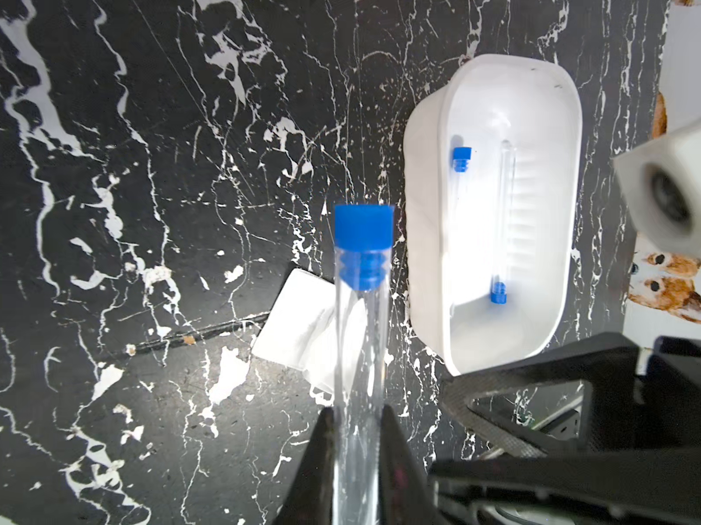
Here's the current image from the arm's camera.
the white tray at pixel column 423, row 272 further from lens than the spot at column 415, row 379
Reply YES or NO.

NO

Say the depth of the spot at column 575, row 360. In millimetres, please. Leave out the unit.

114

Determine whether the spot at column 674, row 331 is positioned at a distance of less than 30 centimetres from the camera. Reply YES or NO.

NO

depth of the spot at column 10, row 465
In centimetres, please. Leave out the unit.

18.2

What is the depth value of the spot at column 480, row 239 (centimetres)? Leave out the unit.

31.3

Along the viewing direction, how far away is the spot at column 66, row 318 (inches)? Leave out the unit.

7.1

